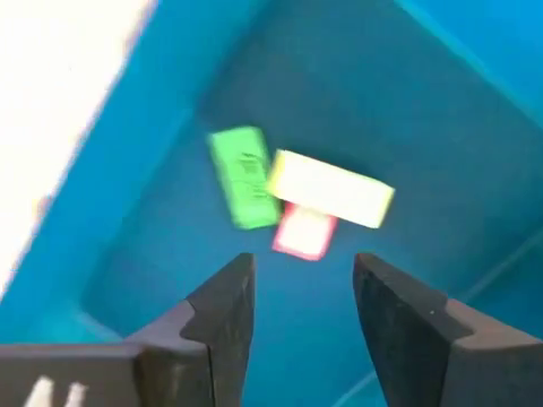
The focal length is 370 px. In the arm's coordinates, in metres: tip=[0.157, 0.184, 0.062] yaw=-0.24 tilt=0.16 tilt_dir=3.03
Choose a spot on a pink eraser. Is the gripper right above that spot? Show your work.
Pink eraser: pixel (306, 230)
Spot straight below the gripper: (319, 197)
Error right in the image ≈ -0.005 m
Error up in the image ≈ -0.020 m
Image right, in the arm's axes = (cos(yaw), sin(yaw)) = (cos(-0.24), sin(-0.24)) = (0.971, -0.238)
Image up, in the arm's axes = (-sin(yaw), cos(yaw)) = (0.238, 0.971)
Move = error right · image right + error up · image up = -0.005 · (0.971, -0.238) + (-0.020) · (0.238, 0.971) = (-0.010, -0.018) m
Goal = tip + move = (0.157, 0.184) + (-0.010, -0.018) = (0.147, 0.166) m
Distance to move = √((-0.010)² + (-0.018)²) = 0.021 m
Lined up (within 0.02 m)? 0.021 ≥ 0.02, so no
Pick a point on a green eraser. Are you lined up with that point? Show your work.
Green eraser: pixel (240, 157)
Spot straight below the gripper: (319, 197)
Error right in the image ≈ -0.037 m
Error up in the image ≈ 0.016 m
Image right, in the arm's axes = (cos(yaw), sin(yaw)) = (cos(-0.24), sin(-0.24)) = (0.971, -0.238)
Image up, in the arm's axes = (-sin(yaw), cos(yaw)) = (0.238, 0.971)
Move = error right · image right + error up · image up = -0.037 · (0.971, -0.238) + 0.016 · (0.238, 0.971) = (-0.032, 0.024) m
Goal = tip + move = (0.157, 0.184) + (-0.032, 0.024) = (0.125, 0.208) m
Distance to move = √((-0.032)² + 0.024²) = 0.040 m
Lined up (within 0.02 m)? 0.040 ≥ 0.02, so no
